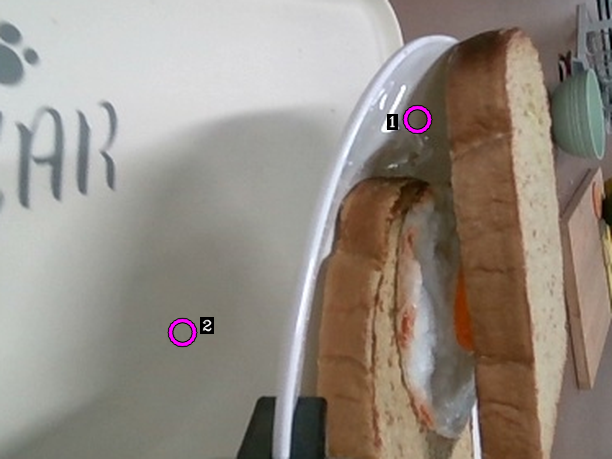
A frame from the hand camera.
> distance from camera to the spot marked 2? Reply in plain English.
From where the picture was taken, the spot marked 2 is about 24.1 cm away.
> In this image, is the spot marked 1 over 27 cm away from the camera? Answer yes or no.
no
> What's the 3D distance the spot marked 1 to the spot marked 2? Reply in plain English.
Measured point to point, the spot marked 1 and the spot marked 2 are 11.9 cm apart.
